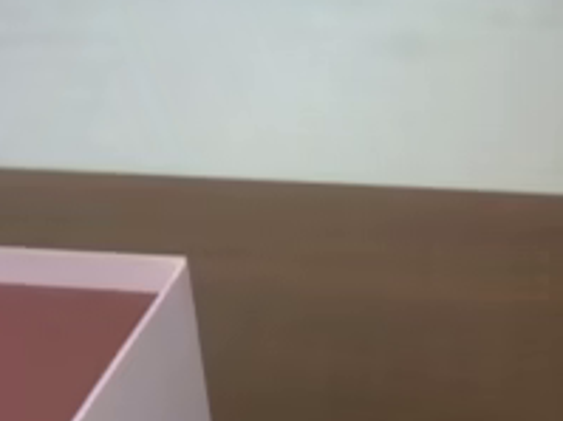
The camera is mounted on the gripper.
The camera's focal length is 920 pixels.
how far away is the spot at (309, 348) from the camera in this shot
45.5 cm
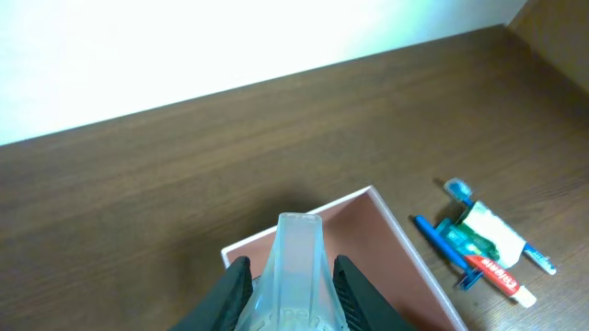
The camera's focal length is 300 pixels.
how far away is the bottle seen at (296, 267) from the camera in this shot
7.9 cm
